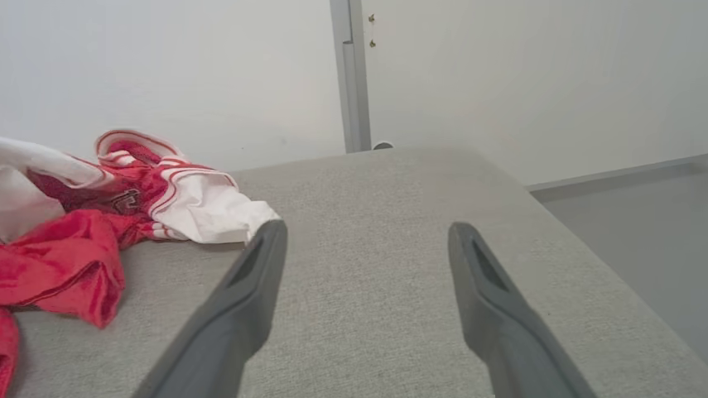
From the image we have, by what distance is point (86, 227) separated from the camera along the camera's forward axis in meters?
0.31

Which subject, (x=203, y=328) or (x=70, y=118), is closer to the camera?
(x=203, y=328)

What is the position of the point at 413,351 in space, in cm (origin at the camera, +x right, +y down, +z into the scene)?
(3.5, 8.9, 25.0)

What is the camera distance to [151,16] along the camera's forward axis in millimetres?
498

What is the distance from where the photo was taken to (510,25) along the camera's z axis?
650mm

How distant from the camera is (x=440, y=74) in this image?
674 mm

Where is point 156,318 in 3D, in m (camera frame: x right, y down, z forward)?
(-0.131, 0.079, 0.280)

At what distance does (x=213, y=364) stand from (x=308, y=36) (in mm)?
547

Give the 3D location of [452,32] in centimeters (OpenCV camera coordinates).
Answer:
(16.0, -27.0, 64.0)

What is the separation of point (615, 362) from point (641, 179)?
0.86 m

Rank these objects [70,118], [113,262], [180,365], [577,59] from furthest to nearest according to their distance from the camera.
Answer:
[577,59], [70,118], [113,262], [180,365]

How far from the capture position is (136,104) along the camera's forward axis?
0.55 meters

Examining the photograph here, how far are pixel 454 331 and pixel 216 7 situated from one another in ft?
1.57

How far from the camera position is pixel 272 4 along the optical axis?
1.719 ft

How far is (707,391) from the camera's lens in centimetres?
21.9

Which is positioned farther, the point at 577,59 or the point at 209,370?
the point at 577,59

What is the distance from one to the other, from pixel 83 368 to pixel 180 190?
13.8cm

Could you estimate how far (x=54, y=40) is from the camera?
0.49m

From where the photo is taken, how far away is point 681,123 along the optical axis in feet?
2.67

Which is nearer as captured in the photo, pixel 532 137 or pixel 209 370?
pixel 209 370

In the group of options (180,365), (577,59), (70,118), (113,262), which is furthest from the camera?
(577,59)

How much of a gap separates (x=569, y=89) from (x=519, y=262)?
22.33 inches

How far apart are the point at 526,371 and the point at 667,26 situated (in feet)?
2.88
